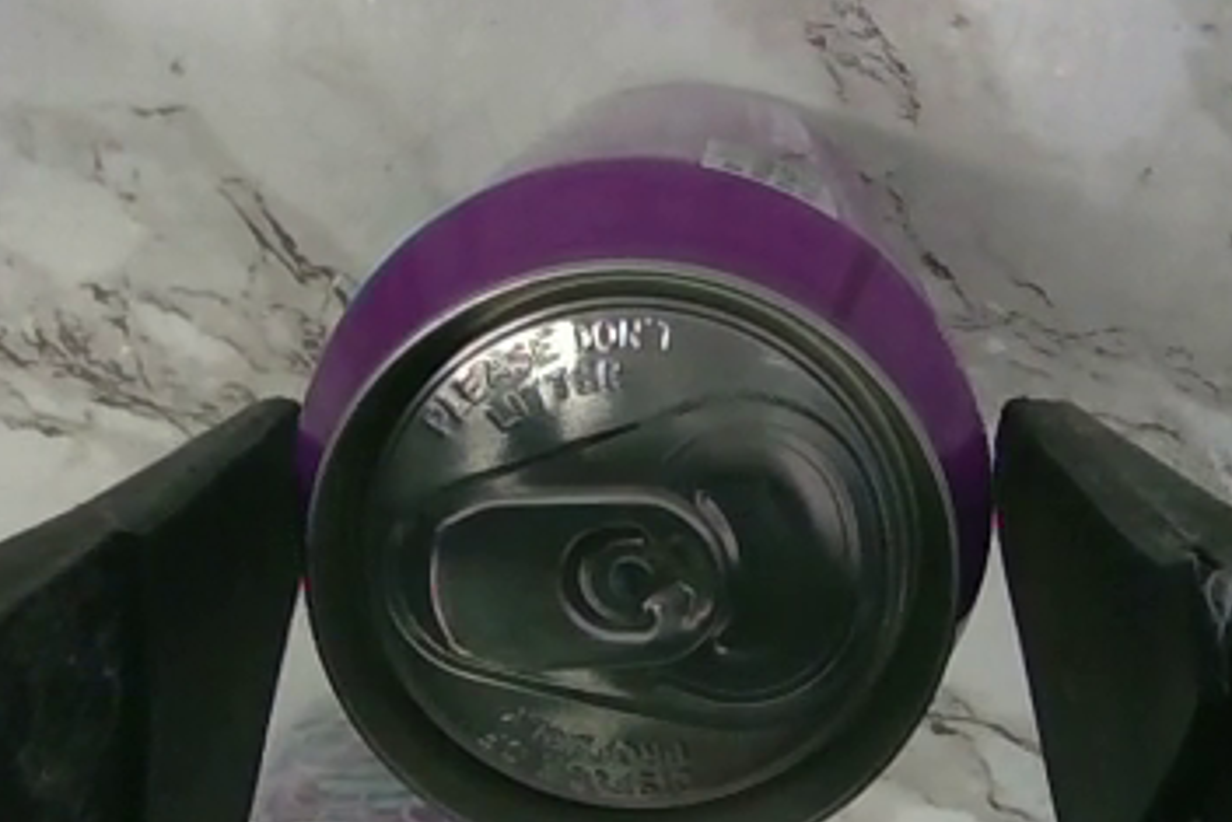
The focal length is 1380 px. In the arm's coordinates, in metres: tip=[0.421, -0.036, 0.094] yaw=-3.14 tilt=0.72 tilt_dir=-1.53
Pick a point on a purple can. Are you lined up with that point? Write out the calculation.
Purple can: pixel (642, 582)
Where the gripper would land, going straight down: (654, 423)
Error right in the picture ≈ 0.002 m
Error up in the picture ≈ -0.004 m
Picture right, in the arm's axes = (cos(yaw), sin(yaw)) = (cos(-3.14), sin(-3.14)) = (-1.000, -0.002)
Picture up, in the arm's axes = (-sin(yaw), cos(yaw)) = (0.002, -1.000)
Move = error right * picture right + error up * picture up = 0.002 * (-1.000, -0.002) + (-0.004) * (0.002, -1.000) = (-0.002, 0.004) m
Target = tip + move = (0.421, -0.036) + (-0.002, 0.004) = (0.419, -0.032) m
Length of the move = sqrt((-0.002)^2 + 0.004^2) = 0.004 m
Lined up (within 0.02 m)? 0.004 < 0.02, so yes
